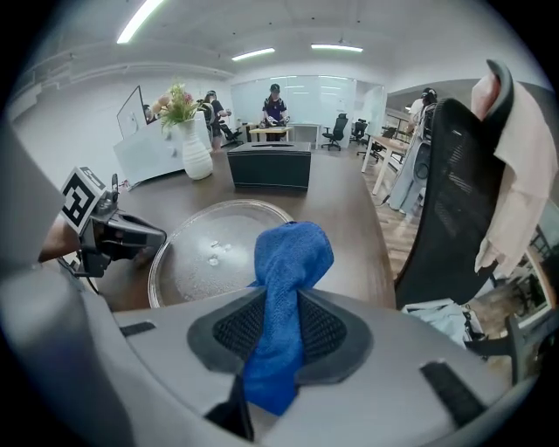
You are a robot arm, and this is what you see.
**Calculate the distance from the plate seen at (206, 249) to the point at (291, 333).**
roughly 6.8 inches

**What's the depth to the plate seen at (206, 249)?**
roughly 7.6 inches

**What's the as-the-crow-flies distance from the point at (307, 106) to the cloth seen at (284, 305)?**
roughly 202.8 inches

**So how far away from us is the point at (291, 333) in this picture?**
roughly 3.6 inches

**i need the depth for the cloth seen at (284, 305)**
roughly 3.7 inches

